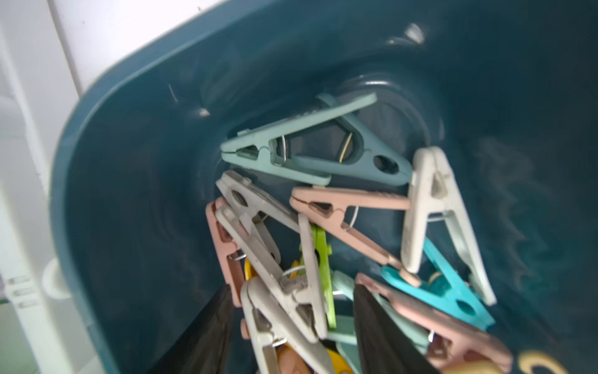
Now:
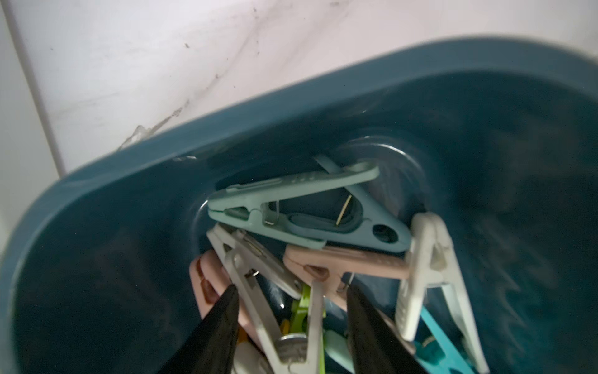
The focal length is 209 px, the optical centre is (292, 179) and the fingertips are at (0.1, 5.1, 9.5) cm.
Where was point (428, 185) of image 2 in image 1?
[427, 121]
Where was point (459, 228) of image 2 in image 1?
[459, 160]
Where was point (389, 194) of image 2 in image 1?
[391, 135]
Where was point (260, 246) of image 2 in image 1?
[265, 193]
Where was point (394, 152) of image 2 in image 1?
[391, 90]
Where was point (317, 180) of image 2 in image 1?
[319, 112]
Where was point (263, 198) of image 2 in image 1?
[270, 134]
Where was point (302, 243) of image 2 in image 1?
[307, 180]
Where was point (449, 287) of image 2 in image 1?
[452, 217]
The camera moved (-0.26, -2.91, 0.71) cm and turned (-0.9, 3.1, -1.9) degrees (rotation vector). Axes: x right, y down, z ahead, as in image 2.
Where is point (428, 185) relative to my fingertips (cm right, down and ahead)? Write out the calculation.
In image 1: (427, 121)
Lens distortion: small
Corrected for the turn = (427, 121) rotated by (0.9, -3.1, 1.9) degrees = (414, 124)
Parallax in y = 124 − 185 = -61 px
Pixels from centre = 124 − 179 = -55 px
Depth = (focal length × move down − pixels from centre × move ahead) ÷ parallax = (209 × (-2.91) − (-55) × 0.71) ÷ (-61) = (-608.19 − (-39.05)) ÷ (-61) = -569.14 ÷ (-61) = 9.3 cm
Right of the camera = (x − centre x) × depth ÷ focal length = (428 − 292) × 9.3 ÷ 209 = 6.1 cm
Down from the camera = (y − centre y) × depth ÷ focal length = (185 − 179) × 9.3 ÷ 209 = 0.3 cm
From the fingertips = (right, down, depth) − fingertips = (6.1, 0.3, 9.3) − (0.1, 5.1, 9.5) = (6.0, -4.8, -0.2) cm
If I closed now, would that point be between the fingertips? no
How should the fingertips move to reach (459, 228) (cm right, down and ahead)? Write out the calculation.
In image 1: (459, 160)
Lens distortion: small
Corrected for the turn = (459, 160) rotated by (0.9, -3.1, 1.9) degrees = (442, 163)
Parallax in y = 163 − 228 = -65 px
Pixels from centre = 163 − 179 = -16 px
Depth = (focal length × move down − pixels from centre × move ahead) ÷ parallax = (209 × (-2.91) − (-16) × 0.71) ÷ (-65) = (-608.19 − (-11.36)) ÷ (-65) = -596.83 ÷ (-65) = 9.2 cm
Right of the camera ≈ 7.4 cm
Down from the camera ≈ 2.0 cm
From the fingertips = (right, down, depth) − fingertips = (7.4, 2.0, 9.2) − (0.1, 5.1, 9.5) = (7.3, -3.1, -0.3) cm
If I closed now, would that point be between the fingertips? no
